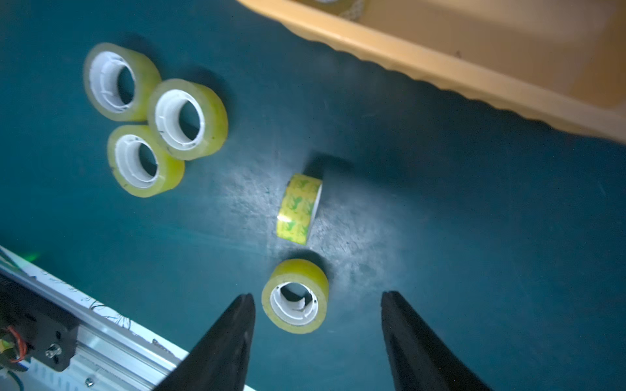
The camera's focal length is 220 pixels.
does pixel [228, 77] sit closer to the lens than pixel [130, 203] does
Yes.
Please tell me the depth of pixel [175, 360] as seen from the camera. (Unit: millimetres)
217
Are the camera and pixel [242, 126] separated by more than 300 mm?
No.
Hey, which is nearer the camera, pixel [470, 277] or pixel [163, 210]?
pixel [470, 277]
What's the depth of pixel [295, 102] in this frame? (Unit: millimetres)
147
